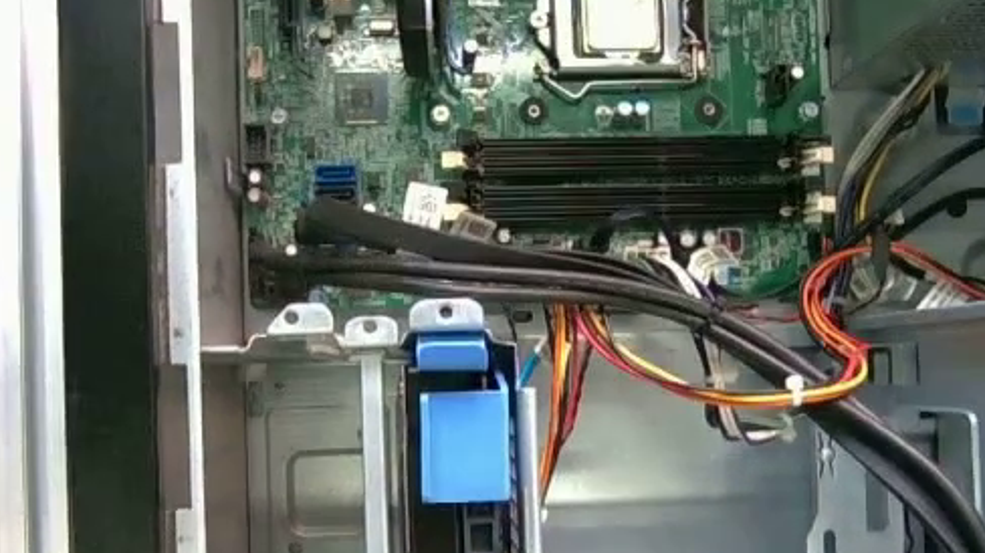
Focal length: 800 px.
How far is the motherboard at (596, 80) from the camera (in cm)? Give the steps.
Real size ≈ 24.5 cm
Opposite edges: (245, 80), (820, 80)
Apparent size = 820 − 245 = 575 px
Depth = focal length × real size / apparent size = 800 × 24.5 / 575 = 34.1 cm
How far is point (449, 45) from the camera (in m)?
0.329
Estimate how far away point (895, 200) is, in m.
0.326
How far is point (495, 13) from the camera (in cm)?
33.5
